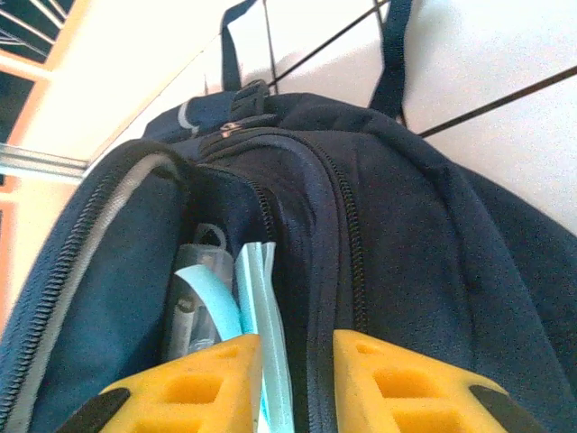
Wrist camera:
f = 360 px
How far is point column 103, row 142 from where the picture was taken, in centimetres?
Approximately 60.7 cm.

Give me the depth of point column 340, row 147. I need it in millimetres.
162 mm, roughly.

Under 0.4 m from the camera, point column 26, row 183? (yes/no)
no

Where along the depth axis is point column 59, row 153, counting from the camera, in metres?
I'd estimate 0.644 m.

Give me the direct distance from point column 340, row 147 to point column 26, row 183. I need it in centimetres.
~69.8 cm

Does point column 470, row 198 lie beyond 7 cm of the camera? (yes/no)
yes

